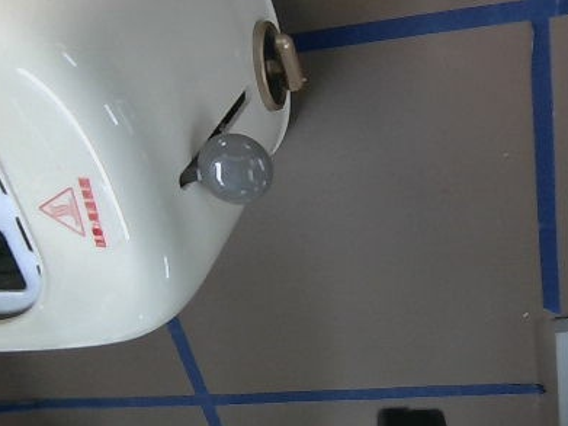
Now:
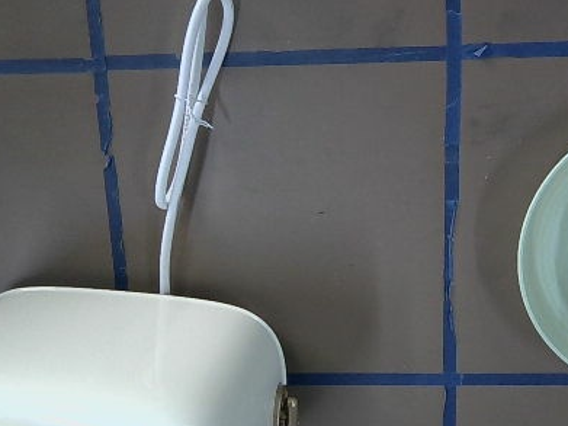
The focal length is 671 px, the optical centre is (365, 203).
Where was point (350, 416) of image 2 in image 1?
[391, 89]
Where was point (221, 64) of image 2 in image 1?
out of view
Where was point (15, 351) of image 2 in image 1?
out of view
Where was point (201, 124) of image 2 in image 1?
out of view
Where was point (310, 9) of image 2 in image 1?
out of view
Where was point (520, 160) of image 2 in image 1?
out of view
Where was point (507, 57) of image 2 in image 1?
out of view
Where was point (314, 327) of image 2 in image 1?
out of view
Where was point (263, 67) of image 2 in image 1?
out of view
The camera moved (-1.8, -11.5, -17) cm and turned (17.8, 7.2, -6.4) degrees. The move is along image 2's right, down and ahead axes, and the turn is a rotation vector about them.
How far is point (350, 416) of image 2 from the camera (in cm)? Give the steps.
Same point in image 1: (391, 89)
Lens distortion: small
Without the rotation = (391, 89) rotated by (-17.8, -7.2, 6.4) degrees = (307, 298)
Shift in y = 298 − 416 = -118 px
Pixels from centre = 298 − 203 = 95 px
Depth = (focal length × move down − pixels from centre × move ahead) / shift = (671 × (-11.5) − 95 × (-17)) / (-118) = (-7716.5 − (-1615)) / (-118) = -6101.5 / (-118) = 51.7 cm
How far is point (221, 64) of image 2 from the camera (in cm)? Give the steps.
Same point in image 1: out of view, so can't triangulate
Depth by eye ≈ 45.8 cm
